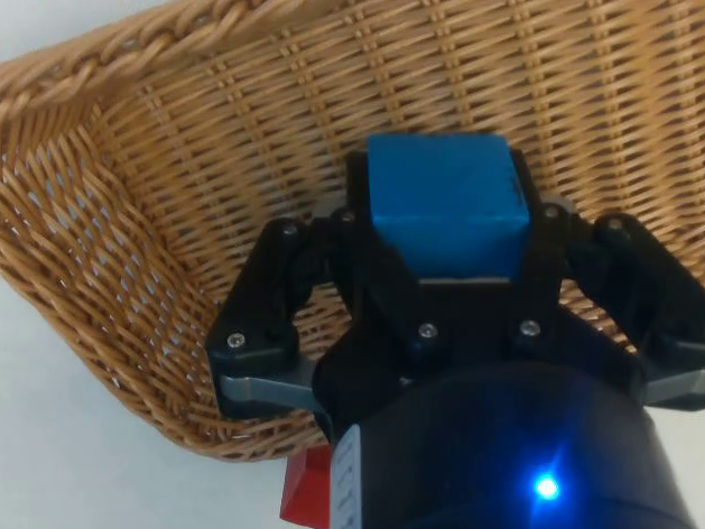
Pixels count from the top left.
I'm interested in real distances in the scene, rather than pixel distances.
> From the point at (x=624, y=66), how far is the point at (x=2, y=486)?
430mm
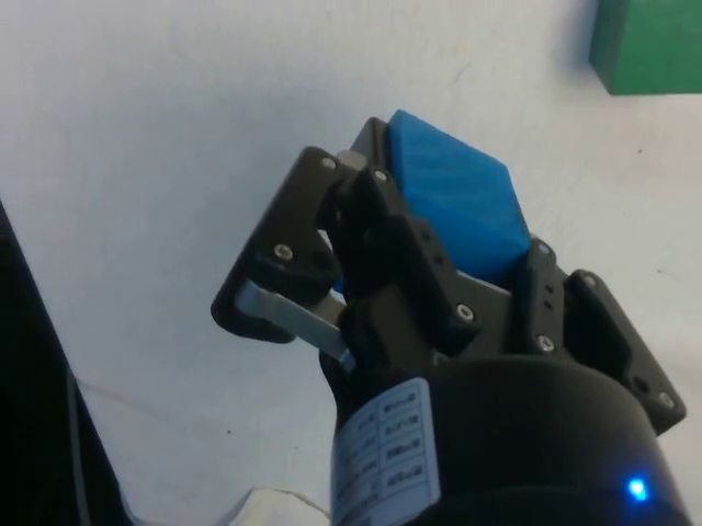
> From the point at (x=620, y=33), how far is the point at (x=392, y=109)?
134mm
